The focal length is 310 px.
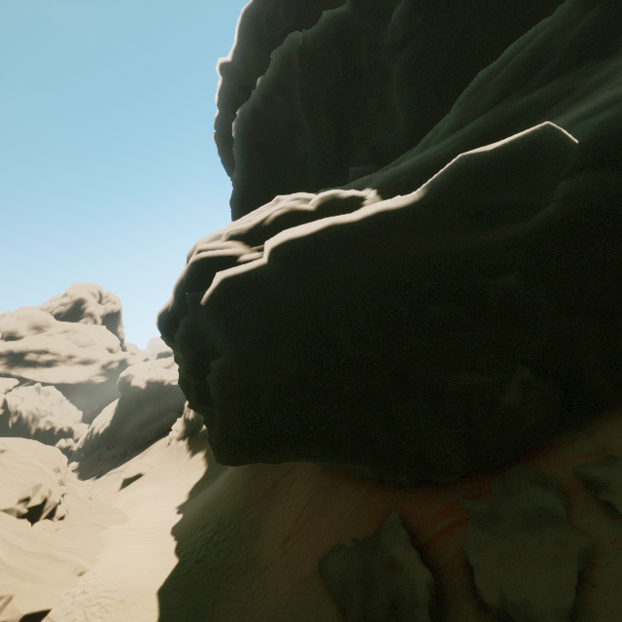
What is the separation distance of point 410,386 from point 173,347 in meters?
8.79

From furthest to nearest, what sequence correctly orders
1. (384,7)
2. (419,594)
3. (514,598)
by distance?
(384,7)
(419,594)
(514,598)

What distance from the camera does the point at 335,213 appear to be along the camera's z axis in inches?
364

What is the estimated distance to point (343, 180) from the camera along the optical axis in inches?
931

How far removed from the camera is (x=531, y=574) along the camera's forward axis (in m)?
6.12

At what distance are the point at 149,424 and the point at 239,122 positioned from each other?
4474 centimetres

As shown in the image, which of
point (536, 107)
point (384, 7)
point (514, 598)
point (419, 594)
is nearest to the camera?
point (514, 598)

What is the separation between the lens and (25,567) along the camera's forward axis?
13.7 meters

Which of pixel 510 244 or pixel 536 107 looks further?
pixel 536 107

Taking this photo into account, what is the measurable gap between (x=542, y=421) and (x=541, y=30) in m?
12.6

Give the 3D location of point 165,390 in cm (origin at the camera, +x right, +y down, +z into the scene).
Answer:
(-2348, 1280, 5025)

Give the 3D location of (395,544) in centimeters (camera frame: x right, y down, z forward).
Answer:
(210, 583, 776)

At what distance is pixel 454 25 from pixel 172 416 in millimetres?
53469

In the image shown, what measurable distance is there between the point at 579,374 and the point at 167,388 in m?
52.9

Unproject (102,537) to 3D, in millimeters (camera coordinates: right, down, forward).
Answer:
(-11542, 12564, 17219)

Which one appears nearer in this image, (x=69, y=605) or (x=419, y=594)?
(x=419, y=594)

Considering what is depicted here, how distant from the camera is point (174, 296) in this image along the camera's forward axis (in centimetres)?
978

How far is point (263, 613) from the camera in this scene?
9203 millimetres

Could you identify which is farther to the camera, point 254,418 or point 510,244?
point 254,418

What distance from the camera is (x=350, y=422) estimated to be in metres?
7.52

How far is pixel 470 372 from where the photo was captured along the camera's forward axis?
7016 millimetres

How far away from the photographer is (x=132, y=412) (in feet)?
162

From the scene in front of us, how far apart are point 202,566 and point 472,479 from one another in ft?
37.7
